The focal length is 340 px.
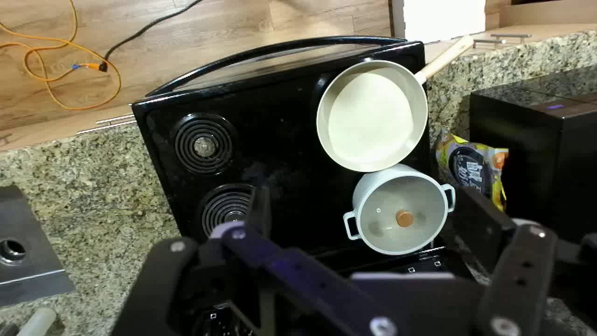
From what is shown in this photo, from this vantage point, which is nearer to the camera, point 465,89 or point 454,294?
point 454,294

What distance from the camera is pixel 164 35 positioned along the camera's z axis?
137.5 centimetres

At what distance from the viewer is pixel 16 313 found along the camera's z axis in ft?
3.474

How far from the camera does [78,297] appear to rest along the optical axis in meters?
1.050

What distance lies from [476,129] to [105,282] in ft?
3.984

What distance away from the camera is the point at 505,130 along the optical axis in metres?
0.908

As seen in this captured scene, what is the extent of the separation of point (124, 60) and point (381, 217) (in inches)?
46.17

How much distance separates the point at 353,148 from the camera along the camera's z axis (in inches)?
38.32

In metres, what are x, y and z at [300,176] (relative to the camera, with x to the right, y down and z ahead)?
(-0.001, 0.021, 0.950)

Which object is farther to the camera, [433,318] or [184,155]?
[184,155]

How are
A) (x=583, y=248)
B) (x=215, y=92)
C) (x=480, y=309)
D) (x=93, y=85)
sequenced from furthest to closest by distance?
1. (x=93, y=85)
2. (x=215, y=92)
3. (x=583, y=248)
4. (x=480, y=309)

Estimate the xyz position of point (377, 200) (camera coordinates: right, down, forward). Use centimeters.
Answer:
(22.7, 9.5, 100.8)

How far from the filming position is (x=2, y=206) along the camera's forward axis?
956 millimetres

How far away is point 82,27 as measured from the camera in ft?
4.324

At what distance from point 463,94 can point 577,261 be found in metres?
1.081

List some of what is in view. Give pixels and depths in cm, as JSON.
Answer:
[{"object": "stove", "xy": [280, 140], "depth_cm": 91.1}, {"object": "lidded pot", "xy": [397, 210], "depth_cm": 101.0}, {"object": "pan", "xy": [371, 117], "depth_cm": 95.2}]

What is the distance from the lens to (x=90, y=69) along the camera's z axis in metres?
1.369

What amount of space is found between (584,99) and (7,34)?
1.851 m
